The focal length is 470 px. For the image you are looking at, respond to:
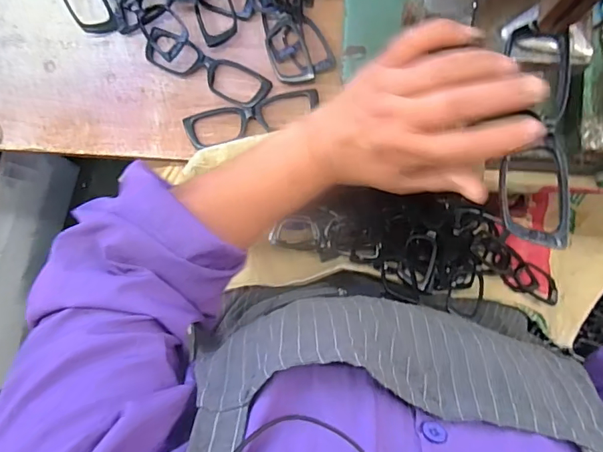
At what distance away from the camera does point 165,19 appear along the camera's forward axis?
51.1cm

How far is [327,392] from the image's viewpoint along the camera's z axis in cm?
24.6

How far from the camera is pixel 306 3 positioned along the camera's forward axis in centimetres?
49.6

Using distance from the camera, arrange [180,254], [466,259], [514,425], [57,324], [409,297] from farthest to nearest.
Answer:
[466,259] > [409,297] > [180,254] > [57,324] > [514,425]

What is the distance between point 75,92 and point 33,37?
77mm

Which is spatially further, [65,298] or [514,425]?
[65,298]

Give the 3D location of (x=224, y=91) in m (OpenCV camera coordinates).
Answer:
(-0.081, -0.141, 0.494)

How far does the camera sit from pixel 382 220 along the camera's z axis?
581 mm

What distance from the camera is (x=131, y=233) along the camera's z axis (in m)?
0.310

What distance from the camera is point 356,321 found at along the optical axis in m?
0.288

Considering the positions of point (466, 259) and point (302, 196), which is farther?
point (466, 259)

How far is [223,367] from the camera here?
272mm

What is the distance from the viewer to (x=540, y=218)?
668 millimetres

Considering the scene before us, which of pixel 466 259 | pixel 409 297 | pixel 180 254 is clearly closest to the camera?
pixel 180 254

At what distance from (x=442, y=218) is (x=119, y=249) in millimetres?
389

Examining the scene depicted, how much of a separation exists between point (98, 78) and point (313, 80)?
23.2 cm

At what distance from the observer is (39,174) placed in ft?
3.495

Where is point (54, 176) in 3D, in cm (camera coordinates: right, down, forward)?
(-59.0, -11.9, 112.8)

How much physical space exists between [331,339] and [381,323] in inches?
2.09

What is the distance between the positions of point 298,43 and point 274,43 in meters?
0.029

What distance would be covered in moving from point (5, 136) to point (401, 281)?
18.39 inches

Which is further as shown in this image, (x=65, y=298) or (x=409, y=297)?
(x=409, y=297)

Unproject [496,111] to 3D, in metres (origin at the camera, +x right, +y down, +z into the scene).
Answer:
(0.107, -0.063, 0.260)
